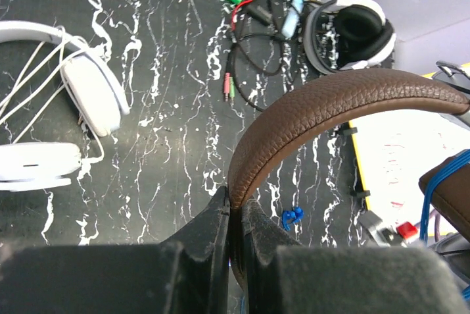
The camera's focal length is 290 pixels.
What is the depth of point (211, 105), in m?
0.468
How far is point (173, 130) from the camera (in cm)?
43.1
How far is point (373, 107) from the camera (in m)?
0.100
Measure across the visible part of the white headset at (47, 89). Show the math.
Real size: about 17.5 cm
Opposite edges: (47, 26), (47, 187)
Size in the image = 187 - 26 = 161 px
